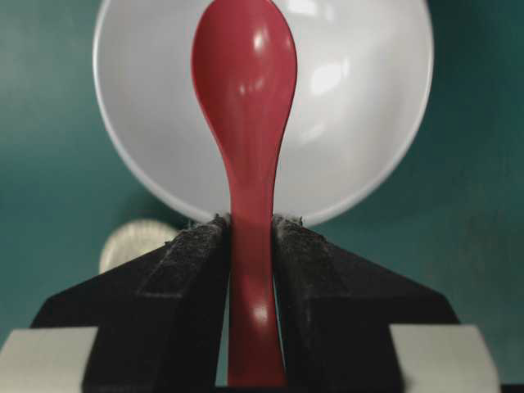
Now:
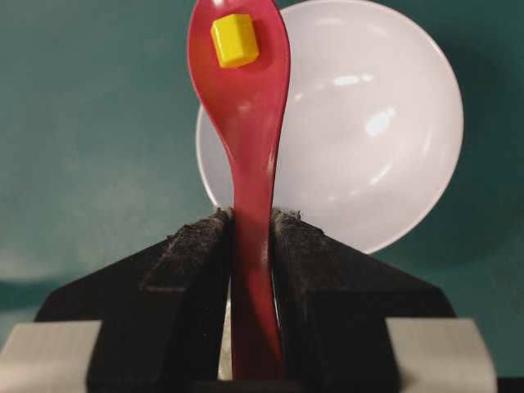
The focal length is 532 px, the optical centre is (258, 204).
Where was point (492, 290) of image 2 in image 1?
[410, 275]
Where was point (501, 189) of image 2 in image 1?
[447, 174]
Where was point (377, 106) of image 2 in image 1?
[336, 47]
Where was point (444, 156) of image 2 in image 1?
[403, 146]
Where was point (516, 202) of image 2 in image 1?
[458, 191]
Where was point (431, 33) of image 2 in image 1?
out of view
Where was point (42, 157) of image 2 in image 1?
out of view
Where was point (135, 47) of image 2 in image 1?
out of view
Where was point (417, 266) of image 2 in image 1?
[341, 237]
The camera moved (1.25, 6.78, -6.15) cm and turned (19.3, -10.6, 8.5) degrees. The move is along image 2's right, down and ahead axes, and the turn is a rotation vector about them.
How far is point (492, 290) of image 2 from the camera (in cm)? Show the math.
Match in image 1: (410, 275)
Lens distortion: small
Corrected for the turn = (410, 275) rotated by (-19.3, 10.6, -8.5) degrees = (574, 451)
Parallax in y = 451 - 290 = 161 px
Pixels from centre = 451 - 204 = 247 px
Depth = (focal length · move down - pixels from centre · move ahead) / parallax = (532 · 6.78 - 247 · (-6.15)) / 161 = (3606.96 - (-1519.05)) / 161 = 5126.01 / 161 = 31.8 cm
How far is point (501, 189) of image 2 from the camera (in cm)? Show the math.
Match in image 1: (447, 174)
Lens distortion: small
Corrected for the turn = (447, 174) rotated by (-19.3, 10.6, -8.5) degrees = (582, 323)
Parallax in y = 323 - 189 = 134 px
Pixels from centre = 323 - 204 = 119 px
Depth = (focal length · move down - pixels from centre · move ahead) / parallax = (532 · 6.78 - 119 · (-6.15)) / 134 = (3606.96 - (-731.85)) / 134 = 4338.81 / 134 = 32.4 cm
